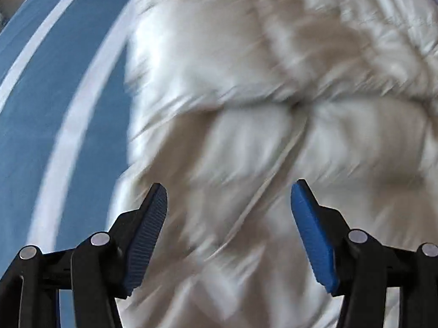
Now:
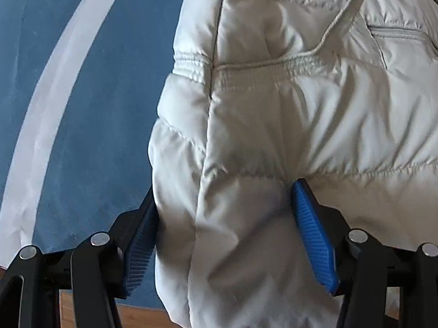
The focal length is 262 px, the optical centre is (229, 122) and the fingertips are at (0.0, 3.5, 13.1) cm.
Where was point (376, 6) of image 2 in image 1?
[317, 155]
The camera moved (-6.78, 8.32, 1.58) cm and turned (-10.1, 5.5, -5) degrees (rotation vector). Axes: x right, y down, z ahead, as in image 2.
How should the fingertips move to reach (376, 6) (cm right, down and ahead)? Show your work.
Match in image 1: (317, 155)
Lens distortion: too large to triangulate
Depth by eye ≈ 16.1 cm
Right of the camera ≈ 11.1 cm
Down from the camera ≈ -8.8 cm
From the fingertips = (right, down, depth) − fingertips = (11.1, -8.8, 16.1) − (0.0, 3.5, 13.1) = (11.1, -12.3, 3.0) cm
Is that point where the fingertips would close? no
